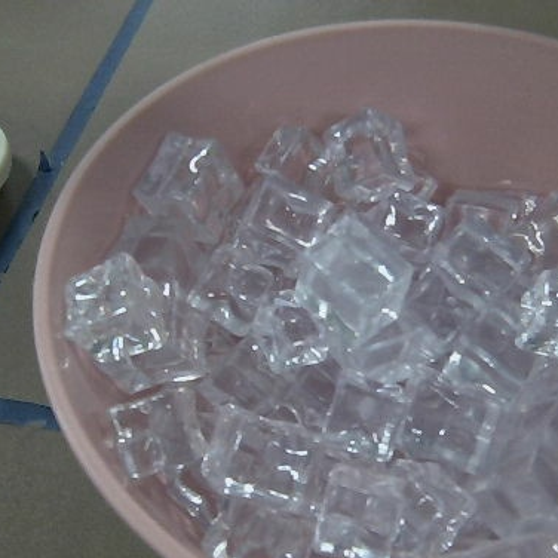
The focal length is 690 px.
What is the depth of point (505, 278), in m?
0.212
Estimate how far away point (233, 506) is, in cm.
16.4
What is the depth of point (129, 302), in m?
0.174
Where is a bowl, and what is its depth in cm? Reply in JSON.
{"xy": [502, 107], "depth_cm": 23.9}
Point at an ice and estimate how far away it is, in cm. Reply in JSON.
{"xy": [122, 318], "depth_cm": 17.1}
